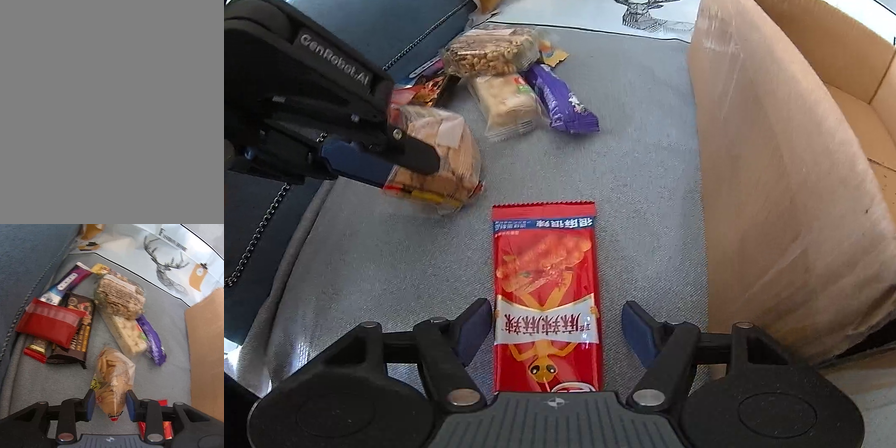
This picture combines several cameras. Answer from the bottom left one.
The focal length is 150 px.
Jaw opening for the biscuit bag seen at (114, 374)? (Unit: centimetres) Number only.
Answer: 3.5
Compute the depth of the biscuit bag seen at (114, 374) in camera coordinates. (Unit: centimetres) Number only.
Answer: 14.6
